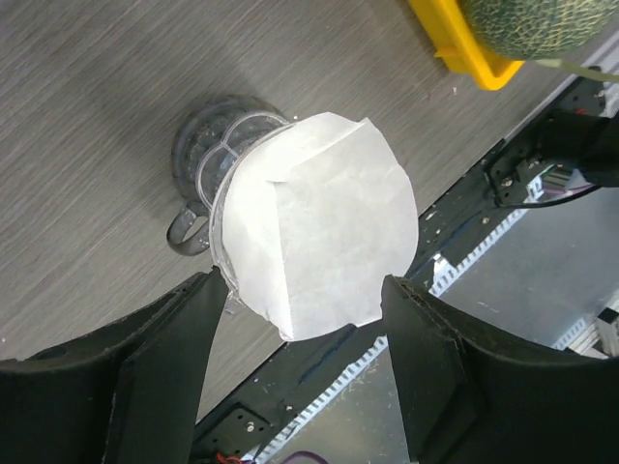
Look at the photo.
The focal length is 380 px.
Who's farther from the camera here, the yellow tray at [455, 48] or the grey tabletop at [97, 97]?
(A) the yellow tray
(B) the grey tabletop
(A) the yellow tray
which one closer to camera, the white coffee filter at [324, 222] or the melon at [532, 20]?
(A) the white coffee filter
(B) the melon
(A) the white coffee filter
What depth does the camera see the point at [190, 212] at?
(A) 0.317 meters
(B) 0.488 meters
(A) 0.317 meters
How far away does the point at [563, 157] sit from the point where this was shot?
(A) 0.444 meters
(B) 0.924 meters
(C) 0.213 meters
(A) 0.444 meters
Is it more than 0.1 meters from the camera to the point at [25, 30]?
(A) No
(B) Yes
(B) Yes
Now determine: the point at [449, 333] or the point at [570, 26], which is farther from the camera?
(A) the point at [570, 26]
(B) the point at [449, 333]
(A) the point at [570, 26]
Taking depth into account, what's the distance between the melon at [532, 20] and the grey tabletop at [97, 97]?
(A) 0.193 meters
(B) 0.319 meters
(B) 0.319 meters
